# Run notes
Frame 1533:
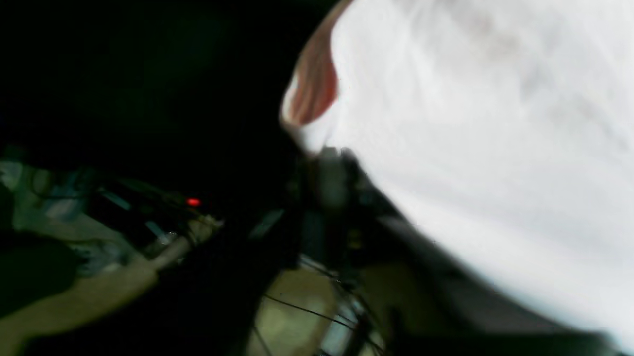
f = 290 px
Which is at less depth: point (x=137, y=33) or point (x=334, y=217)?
point (x=334, y=217)
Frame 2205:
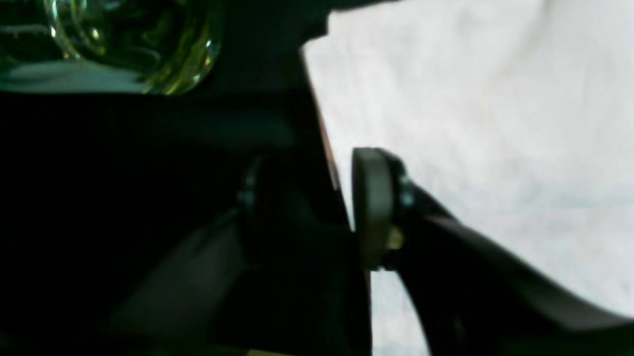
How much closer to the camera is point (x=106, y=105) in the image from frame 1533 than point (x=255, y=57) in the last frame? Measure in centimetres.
2.6 centimeters
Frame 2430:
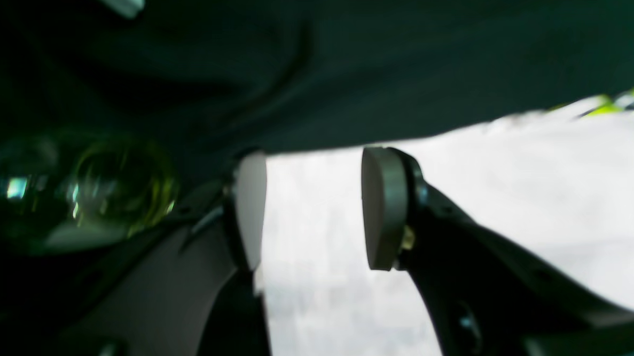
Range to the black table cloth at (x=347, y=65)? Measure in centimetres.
approx. 22.9 centimeters
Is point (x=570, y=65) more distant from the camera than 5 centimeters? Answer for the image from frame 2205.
yes
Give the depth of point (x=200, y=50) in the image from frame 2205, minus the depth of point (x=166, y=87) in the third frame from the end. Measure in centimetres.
2.7 centimeters
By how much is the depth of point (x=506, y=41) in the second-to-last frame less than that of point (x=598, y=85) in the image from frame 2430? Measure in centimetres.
7.3 centimeters
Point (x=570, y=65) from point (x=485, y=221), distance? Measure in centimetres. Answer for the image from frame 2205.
approx. 7.8 centimeters
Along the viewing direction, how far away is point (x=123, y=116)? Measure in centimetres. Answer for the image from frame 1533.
approx. 13.3 centimeters
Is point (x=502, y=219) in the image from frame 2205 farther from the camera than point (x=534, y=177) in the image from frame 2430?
no
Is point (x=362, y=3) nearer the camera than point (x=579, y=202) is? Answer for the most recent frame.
no
